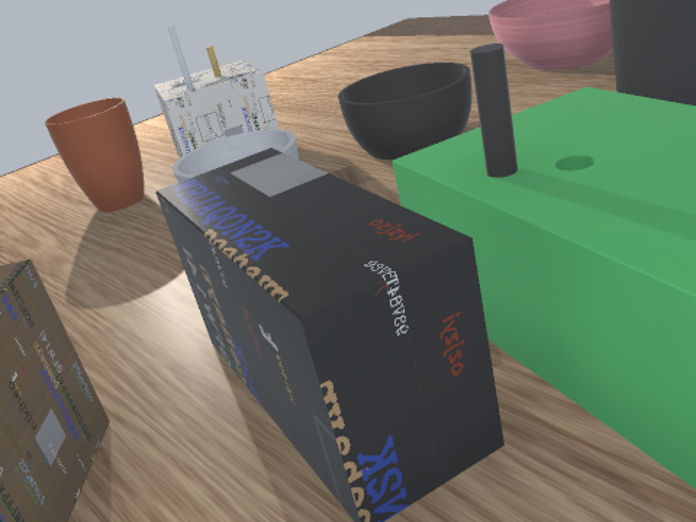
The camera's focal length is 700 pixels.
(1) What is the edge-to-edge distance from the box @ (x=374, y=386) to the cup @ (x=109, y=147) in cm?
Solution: 25.4
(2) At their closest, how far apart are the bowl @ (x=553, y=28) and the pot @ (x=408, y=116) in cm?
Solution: 10.5
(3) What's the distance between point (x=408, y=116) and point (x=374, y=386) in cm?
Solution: 33.3
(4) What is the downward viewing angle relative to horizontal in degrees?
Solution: 27
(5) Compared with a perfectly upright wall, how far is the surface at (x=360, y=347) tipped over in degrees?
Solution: 0
